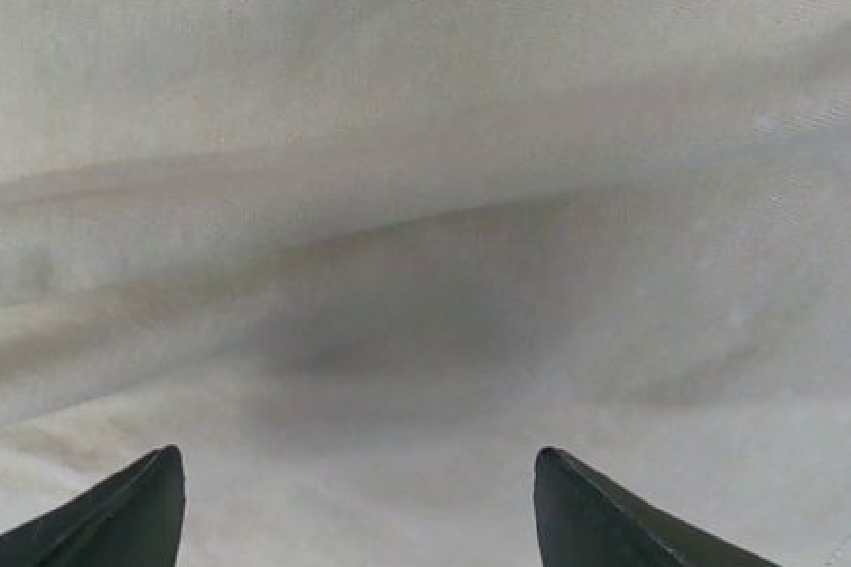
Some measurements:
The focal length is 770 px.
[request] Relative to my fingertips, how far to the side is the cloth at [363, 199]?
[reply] Right by 0.001 metres.
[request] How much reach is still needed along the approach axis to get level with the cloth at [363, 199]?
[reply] 0.037 metres.
